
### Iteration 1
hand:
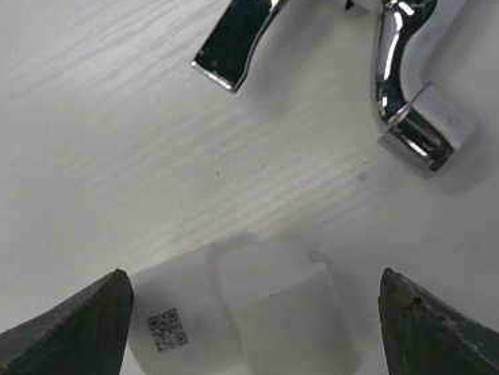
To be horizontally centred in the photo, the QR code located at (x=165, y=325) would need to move right.

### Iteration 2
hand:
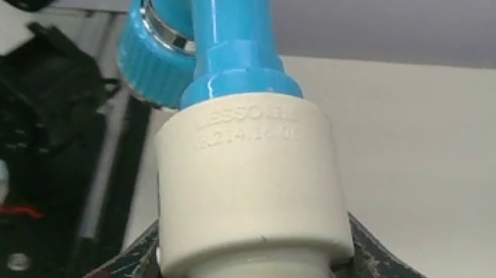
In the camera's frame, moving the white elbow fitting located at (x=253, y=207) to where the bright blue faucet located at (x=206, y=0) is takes 0.5 inches to the left, 1.8 inches up and 1.2 inches forward.
